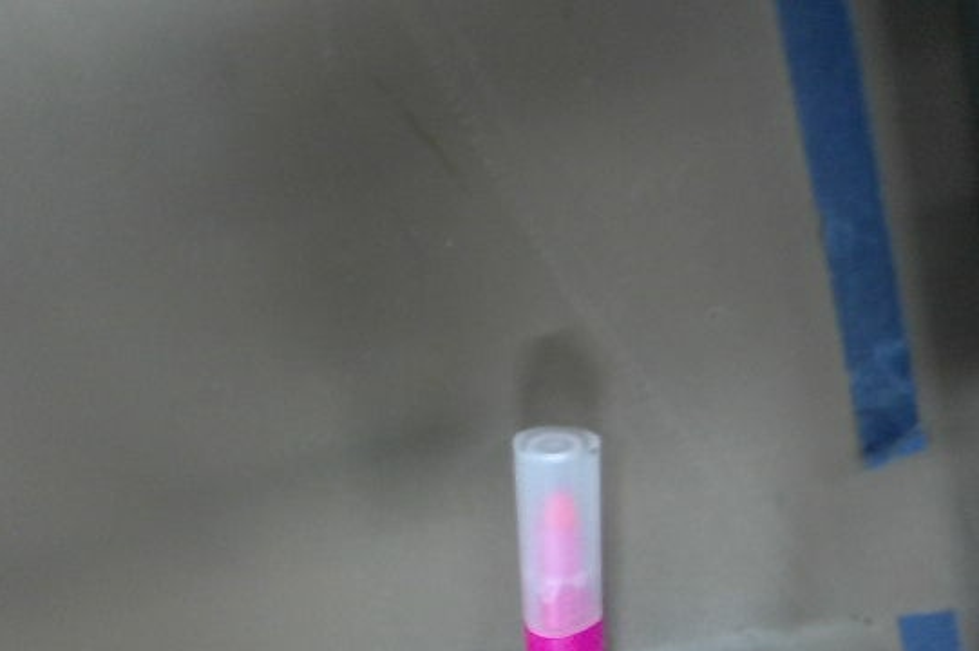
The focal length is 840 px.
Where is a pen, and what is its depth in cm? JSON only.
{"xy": [558, 460], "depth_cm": 15.0}
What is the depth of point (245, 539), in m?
0.175
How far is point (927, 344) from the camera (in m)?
0.138
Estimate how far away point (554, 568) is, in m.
0.156
